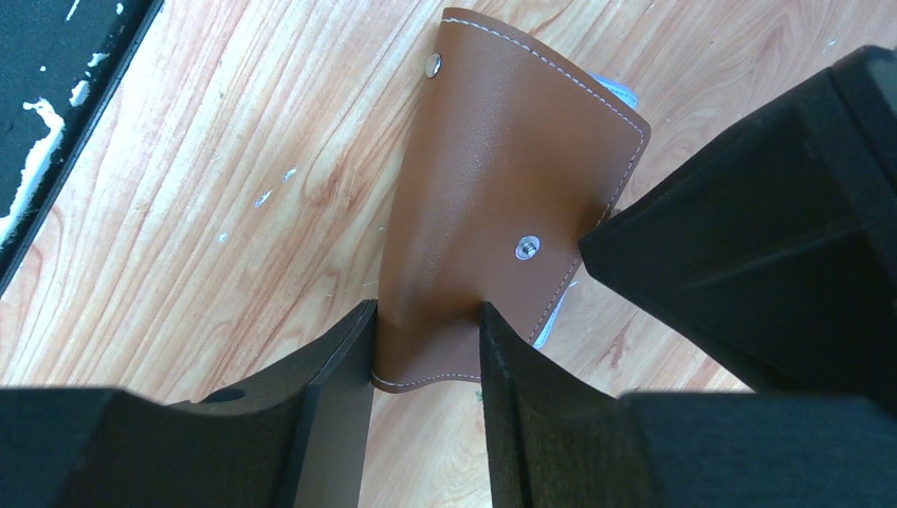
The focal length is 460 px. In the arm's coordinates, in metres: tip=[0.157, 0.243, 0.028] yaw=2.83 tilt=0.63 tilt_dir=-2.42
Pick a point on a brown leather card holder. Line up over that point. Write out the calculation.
Brown leather card holder: at (528, 142)
Where the gripper would land: (426, 311)
Error right in the image: about 0.029 m
Error up in the image: about 0.053 m
Image right, in the arm's axes = (cos(yaw), sin(yaw)) = (cos(2.83), sin(2.83)) = (-0.952, 0.307)
Image up, in the arm's axes = (-sin(yaw), cos(yaw)) = (-0.307, -0.952)
Move = error right * image right + error up * image up = 0.029 * (-0.952, 0.307) + 0.053 * (-0.307, -0.952) = (-0.044, -0.042) m
New position = tip + move = (0.157, 0.243) + (-0.044, -0.042) = (0.113, 0.201) m
Distance to move = sqrt((-0.044)^2 + (-0.042)^2) = 0.061 m
Lined up before the move (within 0.02 m)? 0.061 >= 0.02, so no
